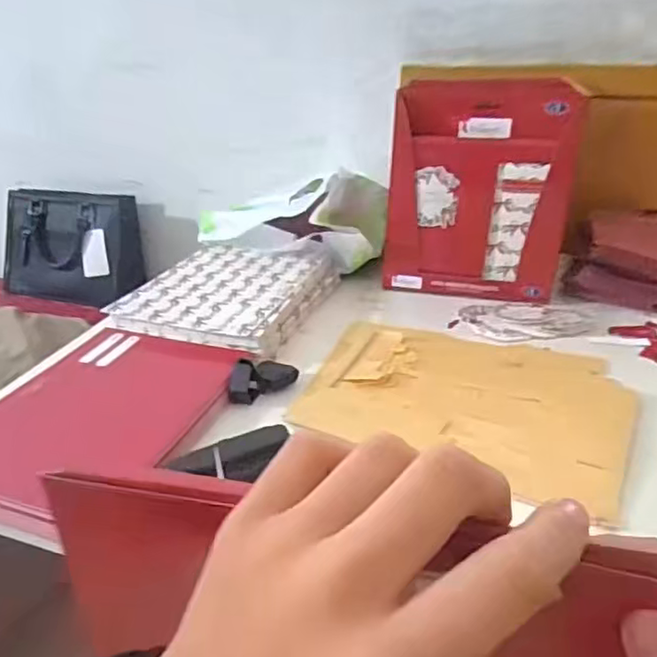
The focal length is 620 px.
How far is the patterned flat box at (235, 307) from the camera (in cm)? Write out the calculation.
Edge pixels: (102, 308), (323, 298)
Physical span ≈ 26.8 cm
Apparent span = √((323 − 102)² + (308 − 298)²) = 221 px
Depth = focal length × physical span / apparent span = 620 × 26.8 / 221 = 75.2 cm
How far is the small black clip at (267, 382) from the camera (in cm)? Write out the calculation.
Edge pixels: (230, 374), (298, 378)
Physical span ≈ 6.4 cm
Apparent span = √((298 − 230)² + (378 − 374)²) = 68 px
Depth = focal length × physical span / apparent span = 620 × 6.4 / 68 = 58.4 cm
